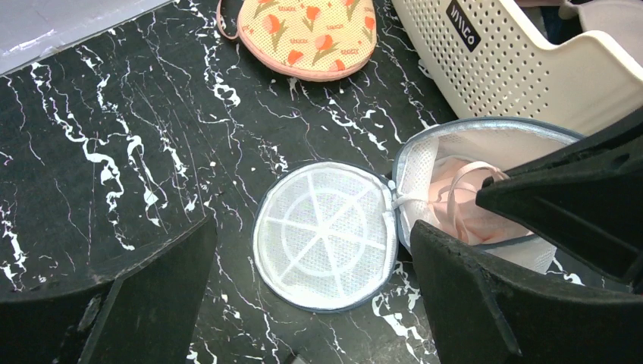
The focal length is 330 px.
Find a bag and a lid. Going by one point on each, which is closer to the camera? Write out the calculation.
Bag: pixel (311, 38), depth ~ 40.8 cm
Lid: pixel (324, 236), depth ~ 33.9 cm
Comparison: 33.9 < 40.8
Closer to the camera: lid
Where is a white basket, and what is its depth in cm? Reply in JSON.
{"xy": [568, 85], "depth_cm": 26.1}
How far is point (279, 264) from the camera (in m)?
0.34
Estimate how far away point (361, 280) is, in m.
0.33
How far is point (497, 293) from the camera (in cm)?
7.6
